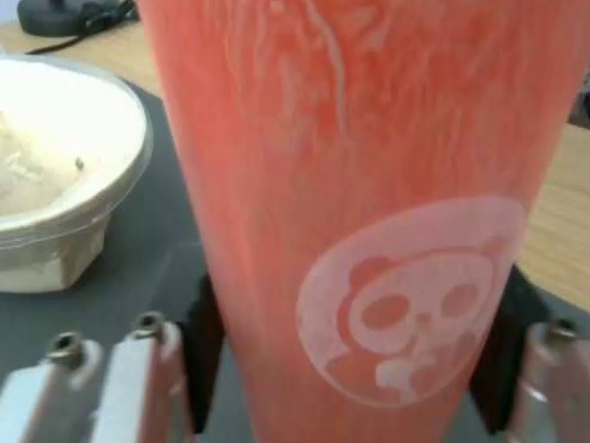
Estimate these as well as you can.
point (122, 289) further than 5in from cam yes
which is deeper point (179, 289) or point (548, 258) point (548, 258)
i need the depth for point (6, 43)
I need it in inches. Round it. 22in
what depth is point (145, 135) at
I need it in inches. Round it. 9in
